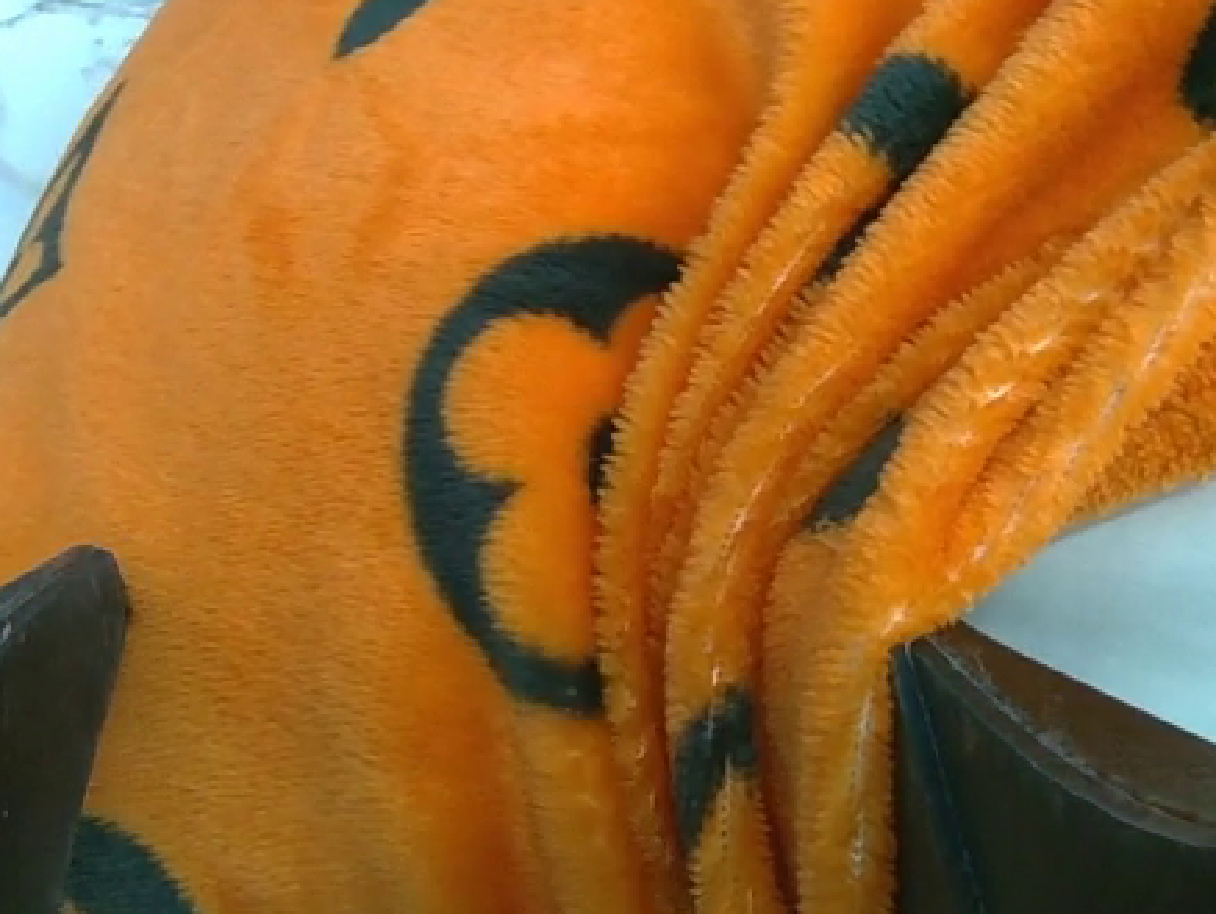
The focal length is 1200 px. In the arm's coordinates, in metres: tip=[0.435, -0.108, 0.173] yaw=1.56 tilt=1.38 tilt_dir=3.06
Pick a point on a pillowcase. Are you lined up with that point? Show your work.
Pillowcase: pixel (434, 298)
Spot straight below the gripper: (453, 573)
Gap right in the image ≈ -0.011 m
Gap up in the image ≈ 0.025 m
Image right, in the arm's axes = (cos(yaw), sin(yaw)) = (cos(1.56), sin(1.56)) = (0.011, 1.000)
Image up, in the arm's axes = (-sin(yaw), cos(yaw)) = (-1.000, 0.011)
Move = gap right × image right + gap up × image up = -0.011 × (0.011, 1.000) + 0.025 × (-1.000, 0.011) = (-0.025, -0.011) m
Target = tip + move = (0.435, -0.108) + (-0.025, -0.011) = (0.410, -0.119) m
Distance to move = √((-0.025)² + (-0.011)²) = 0.027 m
Lined up (within 0.02 m)? 0.027 ≥ 0.02, so no
